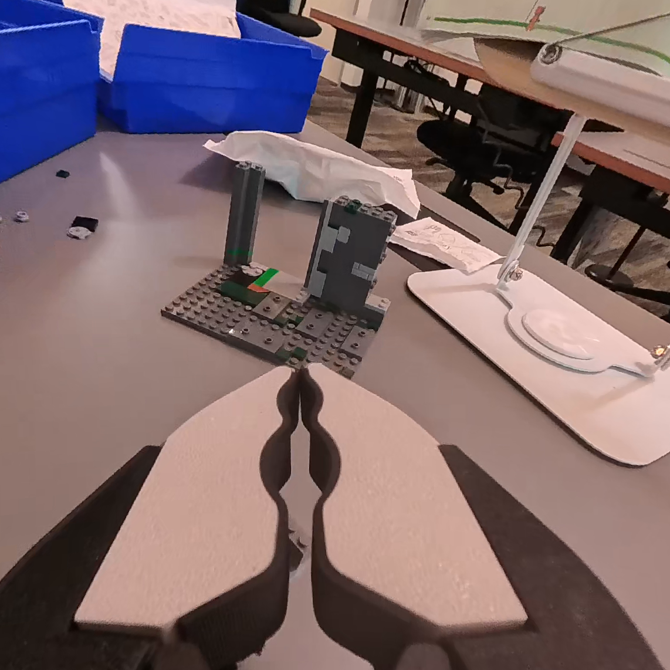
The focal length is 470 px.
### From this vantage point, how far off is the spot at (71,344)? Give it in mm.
256

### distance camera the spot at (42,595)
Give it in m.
0.059

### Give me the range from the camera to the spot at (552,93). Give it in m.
0.347

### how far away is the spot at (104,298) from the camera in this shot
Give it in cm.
29.8

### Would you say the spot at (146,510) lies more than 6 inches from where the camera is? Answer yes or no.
No

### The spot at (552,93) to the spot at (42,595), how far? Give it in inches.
15.2

